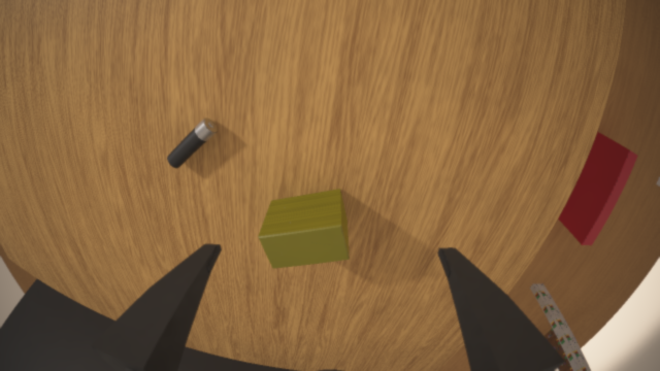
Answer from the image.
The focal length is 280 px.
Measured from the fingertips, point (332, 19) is 14.5cm away.
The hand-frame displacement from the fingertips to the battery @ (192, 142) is 10.5cm left, 2.8cm up and 7.8cm forward.
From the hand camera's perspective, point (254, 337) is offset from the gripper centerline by 26.1cm down.
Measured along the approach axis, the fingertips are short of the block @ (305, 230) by 4.5cm.
